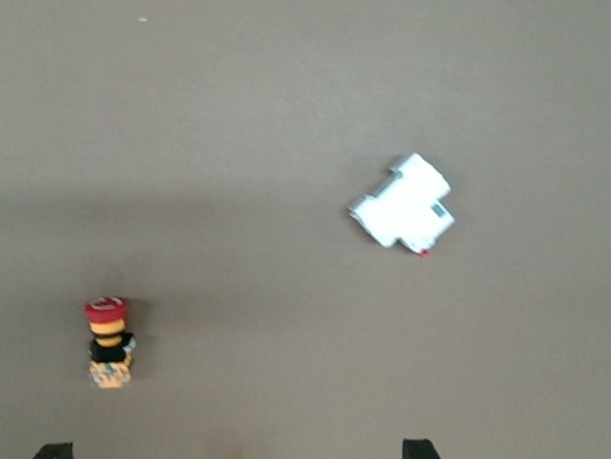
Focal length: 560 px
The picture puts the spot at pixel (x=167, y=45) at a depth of 49 cm.
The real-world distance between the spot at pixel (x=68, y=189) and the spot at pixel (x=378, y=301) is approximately 31 cm.
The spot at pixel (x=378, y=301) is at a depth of 53 cm.
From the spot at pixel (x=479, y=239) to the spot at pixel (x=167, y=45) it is 34 cm.
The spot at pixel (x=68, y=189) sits 49 cm from the camera.
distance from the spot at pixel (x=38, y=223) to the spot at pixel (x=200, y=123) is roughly 17 cm
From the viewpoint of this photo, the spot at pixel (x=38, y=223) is 49 cm away.
